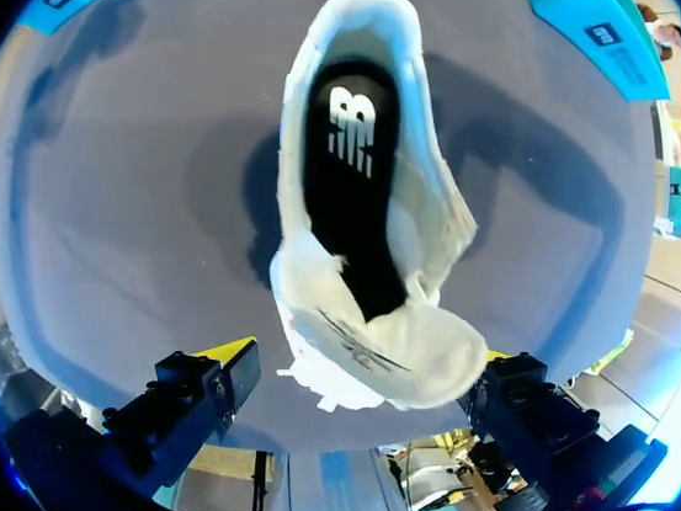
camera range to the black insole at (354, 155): 0.156 metres
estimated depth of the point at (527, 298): 0.260 metres
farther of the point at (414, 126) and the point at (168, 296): the point at (168, 296)
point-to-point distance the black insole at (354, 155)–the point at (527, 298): 0.275 metres
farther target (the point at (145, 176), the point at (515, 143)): the point at (515, 143)
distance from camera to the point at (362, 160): 0.156 metres
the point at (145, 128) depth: 0.161 metres
